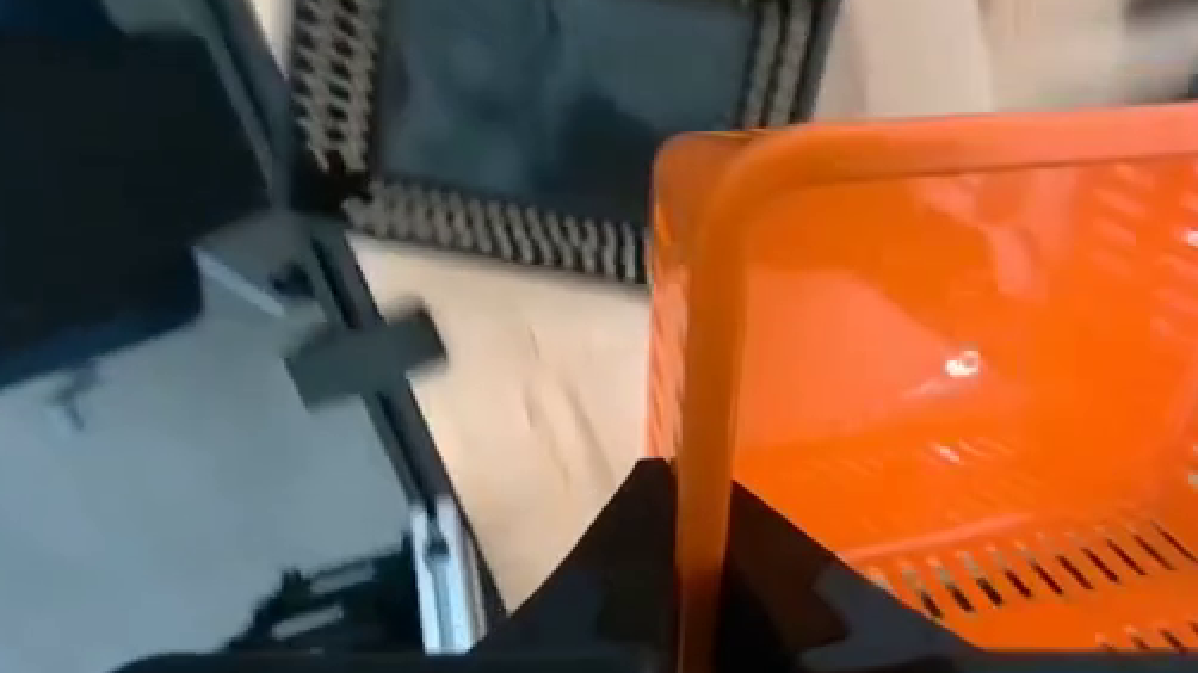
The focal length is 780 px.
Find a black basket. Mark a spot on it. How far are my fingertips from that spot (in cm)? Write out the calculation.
Where the fingertips would meet: at (684, 488), depth ~ 10.9 cm
Black basket: at (516, 48), depth ~ 27.2 cm
Ahead = object depth - fingertip depth = 27.2 - 10.9 = 16.3 cm
Right of the fingertips ~ -4.3 cm
Down from the fingertips ~ -12.7 cm
Distance = sqrt(ahead**2 + right**2 + down**2) = sqrt(16.3**2 + (-4.3)**2 + (-12.7)**2) = 21.1 cm
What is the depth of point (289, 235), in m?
0.29
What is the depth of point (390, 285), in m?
0.30
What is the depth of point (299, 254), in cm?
28.9
